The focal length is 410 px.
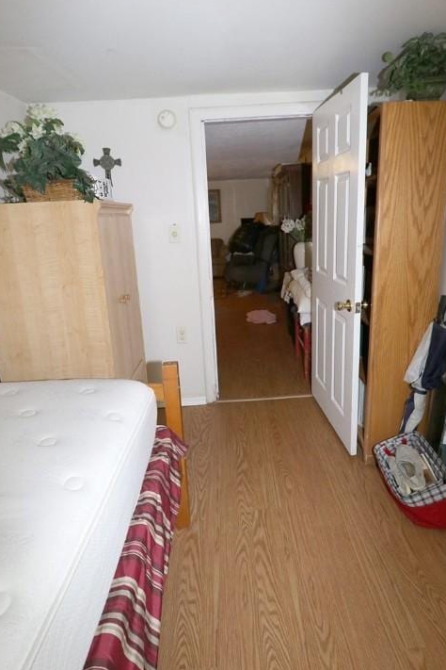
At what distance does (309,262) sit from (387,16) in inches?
87.9

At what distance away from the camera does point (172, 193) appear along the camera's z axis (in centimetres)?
267

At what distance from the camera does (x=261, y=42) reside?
1778 millimetres

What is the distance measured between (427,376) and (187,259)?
164 centimetres

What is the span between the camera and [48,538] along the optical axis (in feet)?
2.44

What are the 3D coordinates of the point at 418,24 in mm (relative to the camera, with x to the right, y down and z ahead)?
(806, -1277, 1690)

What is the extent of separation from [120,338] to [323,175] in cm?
148

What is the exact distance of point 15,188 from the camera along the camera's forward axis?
1.76 m

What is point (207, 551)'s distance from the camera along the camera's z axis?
169 cm

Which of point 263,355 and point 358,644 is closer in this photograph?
point 358,644

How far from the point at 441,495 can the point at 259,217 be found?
22.3 feet

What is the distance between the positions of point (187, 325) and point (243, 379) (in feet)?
2.61

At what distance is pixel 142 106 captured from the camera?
253 centimetres

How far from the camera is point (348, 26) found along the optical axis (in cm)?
167

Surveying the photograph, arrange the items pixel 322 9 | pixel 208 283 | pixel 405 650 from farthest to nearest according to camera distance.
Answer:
pixel 208 283 > pixel 322 9 > pixel 405 650

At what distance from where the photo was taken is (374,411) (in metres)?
2.11

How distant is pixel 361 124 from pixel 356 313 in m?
0.84

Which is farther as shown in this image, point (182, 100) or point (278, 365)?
point (278, 365)

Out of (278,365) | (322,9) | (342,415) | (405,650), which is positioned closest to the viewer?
(405,650)

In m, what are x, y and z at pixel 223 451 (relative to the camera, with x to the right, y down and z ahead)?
(0.00, 0.69, 2.40)

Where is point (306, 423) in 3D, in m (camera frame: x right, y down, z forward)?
(0.55, 0.58, 2.65)

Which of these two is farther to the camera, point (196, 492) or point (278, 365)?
point (278, 365)

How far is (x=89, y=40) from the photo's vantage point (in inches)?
67.1
